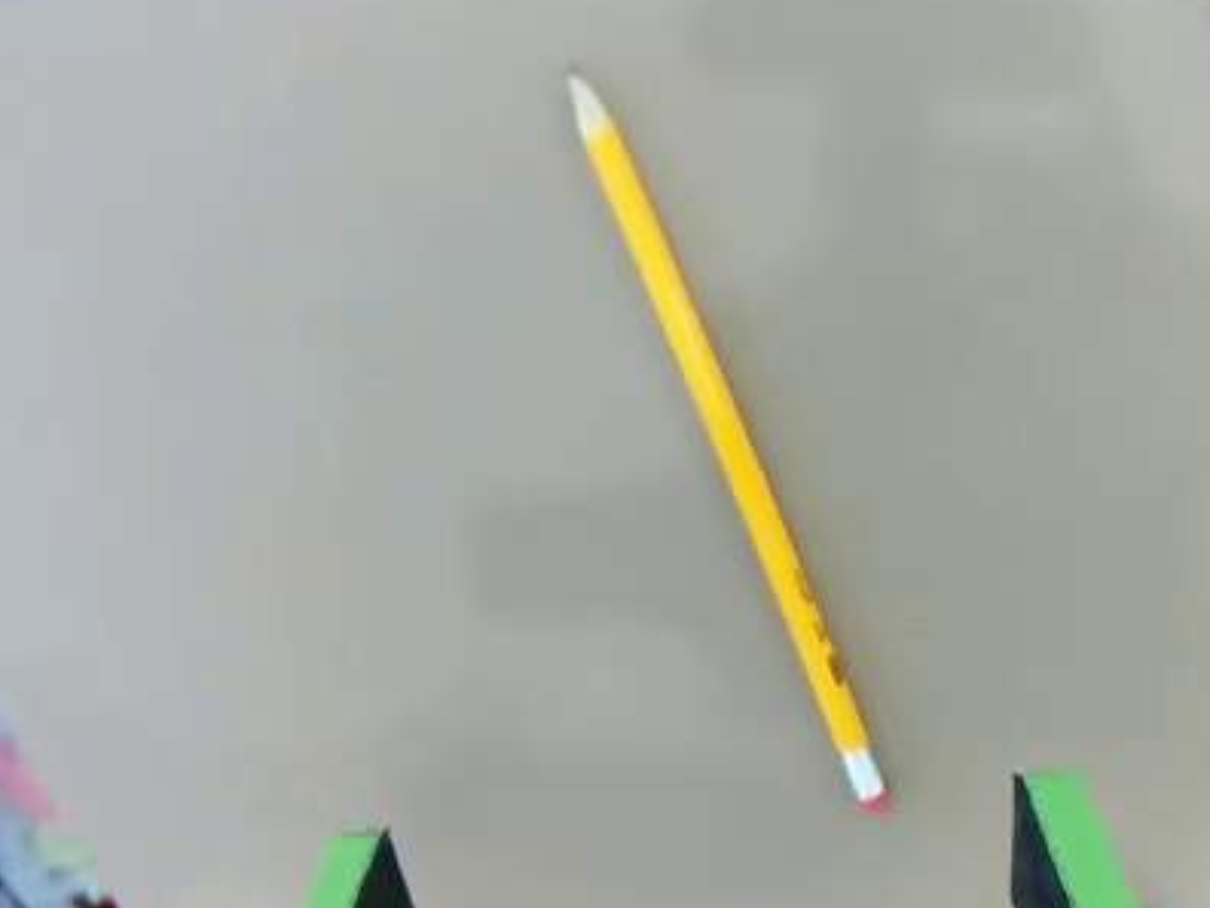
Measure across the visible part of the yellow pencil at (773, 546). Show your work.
Actual size ≈ 18.6 cm
Edges: (576, 73), (883, 809)
Apparent size = sqrt((883 - 576)^2 + (809 - 73)^2) = 797 px
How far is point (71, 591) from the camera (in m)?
0.308
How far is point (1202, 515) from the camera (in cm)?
22.9
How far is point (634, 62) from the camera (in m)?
0.229
